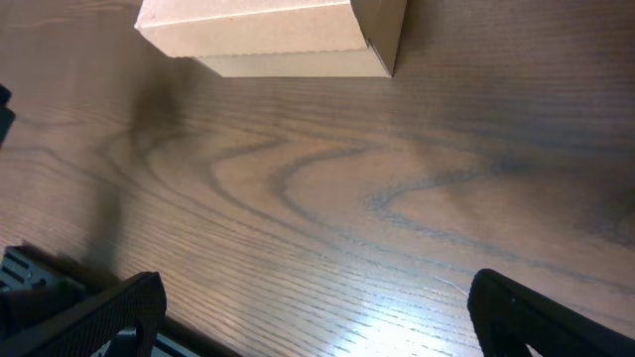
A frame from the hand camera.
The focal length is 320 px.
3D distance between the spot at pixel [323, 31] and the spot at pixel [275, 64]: 3.8 inches
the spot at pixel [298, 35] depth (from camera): 8.5 inches
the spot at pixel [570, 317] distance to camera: 2.5 inches
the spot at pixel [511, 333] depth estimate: 3.0 inches
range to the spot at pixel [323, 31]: 8.0 inches
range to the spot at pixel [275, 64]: 11.5 inches
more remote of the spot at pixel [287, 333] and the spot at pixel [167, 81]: the spot at pixel [167, 81]
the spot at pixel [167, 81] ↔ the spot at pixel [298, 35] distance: 10.2 inches
